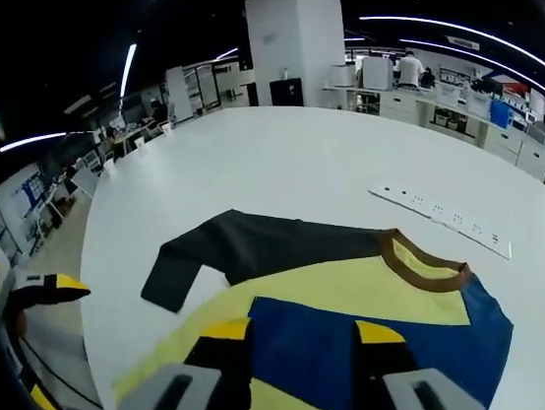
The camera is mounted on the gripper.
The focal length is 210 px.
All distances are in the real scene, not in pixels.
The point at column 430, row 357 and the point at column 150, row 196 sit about 651 mm from each other.
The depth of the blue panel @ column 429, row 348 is 120 mm.
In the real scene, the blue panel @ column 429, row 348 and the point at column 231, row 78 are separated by 6705 mm, point to point.
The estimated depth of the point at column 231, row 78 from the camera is 5337 mm.
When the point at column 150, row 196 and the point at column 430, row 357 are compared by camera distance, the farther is the point at column 150, row 196.
